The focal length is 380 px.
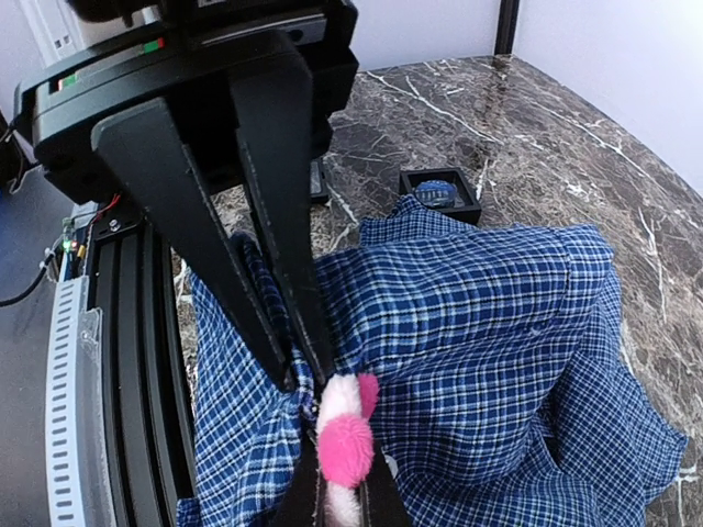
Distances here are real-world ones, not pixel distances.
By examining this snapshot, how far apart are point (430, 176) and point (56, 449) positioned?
0.449 m

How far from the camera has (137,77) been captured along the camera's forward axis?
6.9 cm

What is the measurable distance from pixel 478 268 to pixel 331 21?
3.57 inches

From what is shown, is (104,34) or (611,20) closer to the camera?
(104,34)

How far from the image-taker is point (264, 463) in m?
0.085

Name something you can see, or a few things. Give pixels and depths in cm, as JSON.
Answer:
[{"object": "brooch", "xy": [347, 445], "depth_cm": 7.2}, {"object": "tray", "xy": [439, 192], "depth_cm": 36.8}, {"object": "cloth", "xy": [494, 307], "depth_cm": 11.4}]

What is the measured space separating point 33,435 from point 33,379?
0.059 meters

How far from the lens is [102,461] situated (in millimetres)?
226

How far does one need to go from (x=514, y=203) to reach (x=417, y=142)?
0.149m

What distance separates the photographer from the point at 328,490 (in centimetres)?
6.8

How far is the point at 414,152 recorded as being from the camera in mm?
442

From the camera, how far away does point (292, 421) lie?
8.6cm

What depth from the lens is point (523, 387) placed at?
130 millimetres

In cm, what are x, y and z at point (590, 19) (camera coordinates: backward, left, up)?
(-46.1, -43.6, 43.0)

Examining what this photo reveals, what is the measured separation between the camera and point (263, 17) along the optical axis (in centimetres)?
8.7

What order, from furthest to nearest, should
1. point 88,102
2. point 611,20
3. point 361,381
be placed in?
point 611,20 > point 361,381 > point 88,102

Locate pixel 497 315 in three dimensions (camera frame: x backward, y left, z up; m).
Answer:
(-0.115, -0.050, -0.017)

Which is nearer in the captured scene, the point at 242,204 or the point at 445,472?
the point at 445,472
